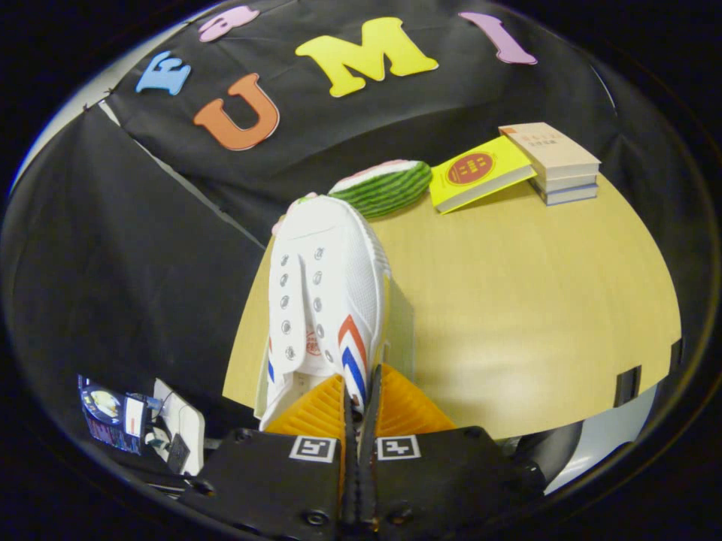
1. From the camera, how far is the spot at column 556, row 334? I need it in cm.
around 29.2 cm
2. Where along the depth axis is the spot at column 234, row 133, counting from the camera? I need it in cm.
around 63.9 cm
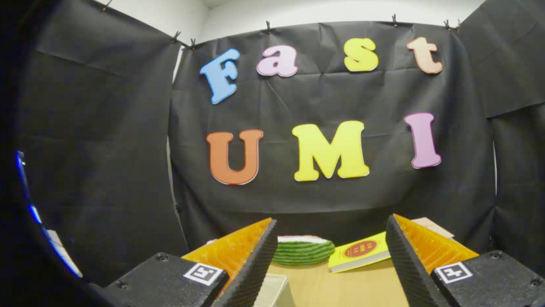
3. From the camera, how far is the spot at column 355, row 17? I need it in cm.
around 103.5 cm
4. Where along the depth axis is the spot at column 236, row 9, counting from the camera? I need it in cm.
around 147.3 cm
